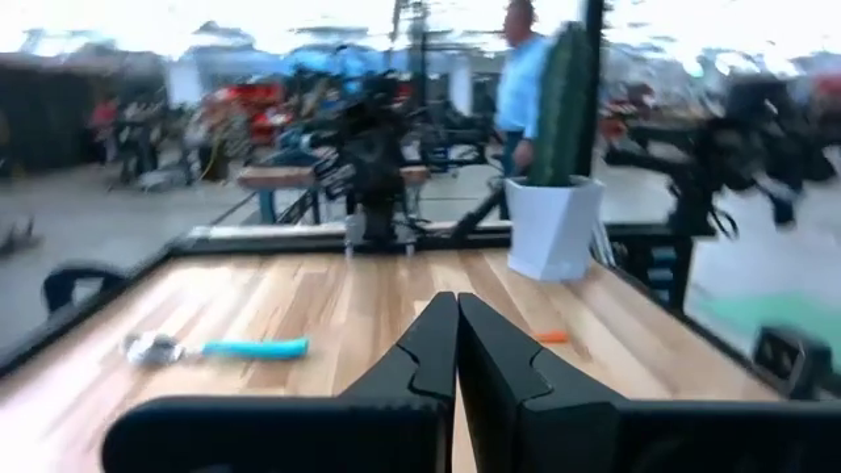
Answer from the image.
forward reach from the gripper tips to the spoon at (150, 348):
0.273m
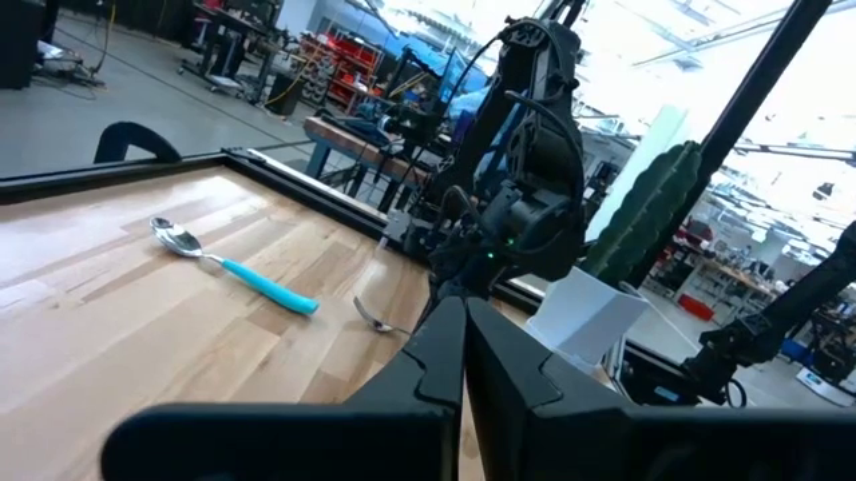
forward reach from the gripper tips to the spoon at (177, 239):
0.313m
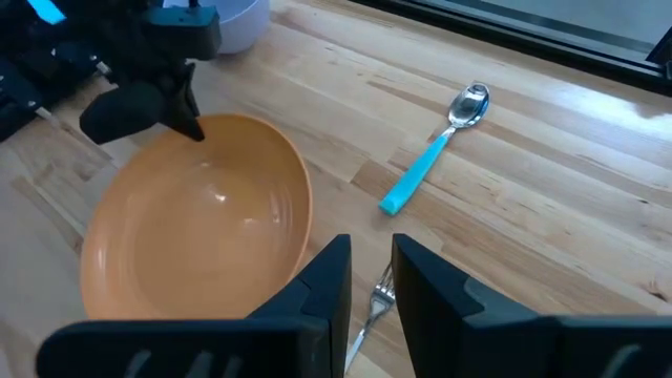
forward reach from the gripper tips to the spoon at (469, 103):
0.312m
